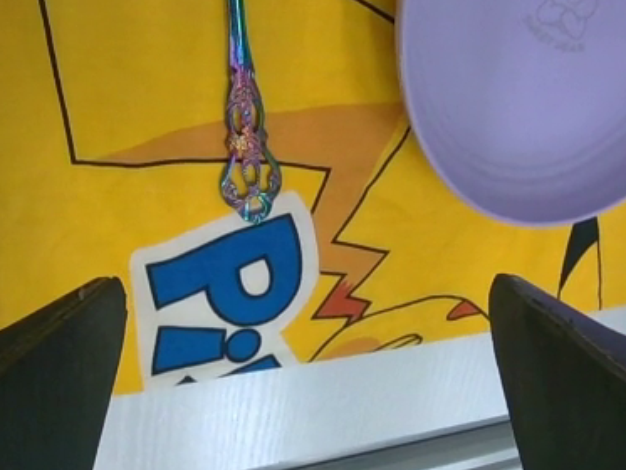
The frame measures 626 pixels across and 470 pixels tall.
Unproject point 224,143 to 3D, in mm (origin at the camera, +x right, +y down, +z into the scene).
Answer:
(-34, -35, 249)

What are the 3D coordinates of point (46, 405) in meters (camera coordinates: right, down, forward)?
(-0.043, 0.028, 0.106)

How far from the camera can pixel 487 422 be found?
1.340ft

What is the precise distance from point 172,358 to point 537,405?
0.195m

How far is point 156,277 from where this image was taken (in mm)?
263

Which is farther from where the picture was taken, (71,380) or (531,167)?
(531,167)

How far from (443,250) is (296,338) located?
0.272 feet

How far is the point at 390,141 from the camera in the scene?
10.97 inches

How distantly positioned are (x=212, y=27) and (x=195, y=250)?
88mm

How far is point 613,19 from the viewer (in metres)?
0.296

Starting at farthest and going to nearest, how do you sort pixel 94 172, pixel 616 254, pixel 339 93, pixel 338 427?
1. pixel 616 254
2. pixel 338 427
3. pixel 339 93
4. pixel 94 172

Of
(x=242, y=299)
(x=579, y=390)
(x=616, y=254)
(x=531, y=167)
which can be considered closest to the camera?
(x=579, y=390)

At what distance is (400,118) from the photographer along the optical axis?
275 millimetres

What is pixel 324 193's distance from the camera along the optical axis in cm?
27.7

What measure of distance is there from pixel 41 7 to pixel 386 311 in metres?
0.204

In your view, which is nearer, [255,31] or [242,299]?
[255,31]

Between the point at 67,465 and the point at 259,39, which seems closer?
the point at 67,465

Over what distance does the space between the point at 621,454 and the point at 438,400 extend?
0.977ft

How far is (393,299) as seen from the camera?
12.63 inches

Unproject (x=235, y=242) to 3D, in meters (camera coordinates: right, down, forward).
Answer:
(-0.032, 0.003, 0.271)

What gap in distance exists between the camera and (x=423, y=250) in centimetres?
31.5

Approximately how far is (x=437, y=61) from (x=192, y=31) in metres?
0.101

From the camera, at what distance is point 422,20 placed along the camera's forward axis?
25.2 cm
